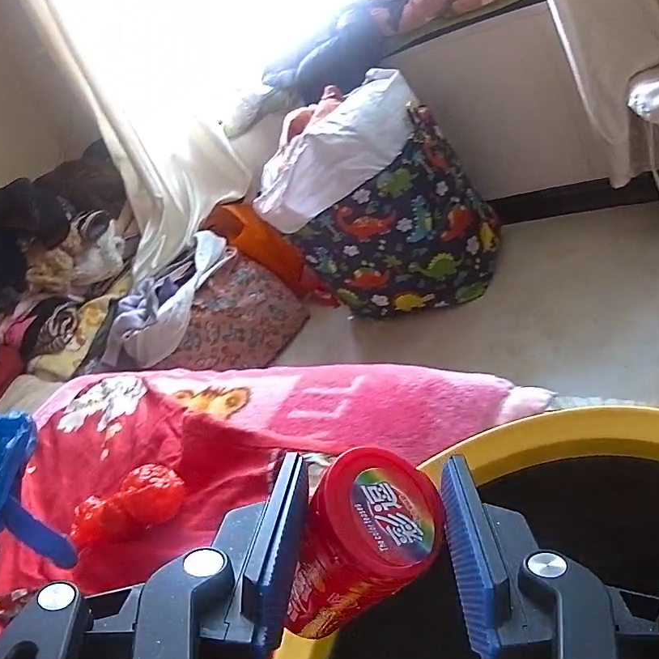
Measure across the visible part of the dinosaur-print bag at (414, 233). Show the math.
True size: about 49.3 cm
Endpoints: (348, 306), (465, 178)
Size in pixels = sqrt((465 - 348)^2 + (306 - 178)^2) = 173 px
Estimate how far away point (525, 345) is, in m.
1.113
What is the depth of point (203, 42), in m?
1.682
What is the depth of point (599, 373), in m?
0.940
